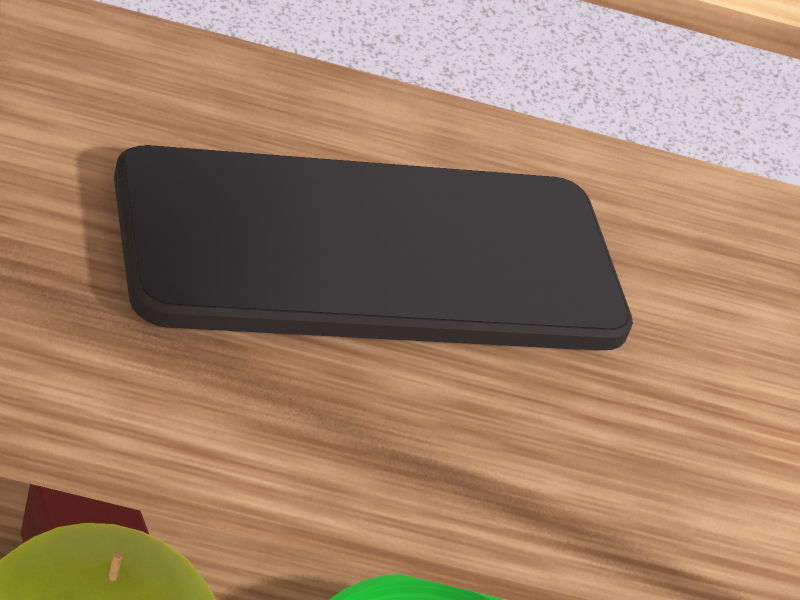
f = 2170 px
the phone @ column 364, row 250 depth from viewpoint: 23.8 inches
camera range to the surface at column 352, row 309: 23.0 inches
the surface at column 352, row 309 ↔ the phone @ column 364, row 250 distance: 1.0 inches
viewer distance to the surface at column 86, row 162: 24.2 inches
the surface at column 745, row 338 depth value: 24.8 inches
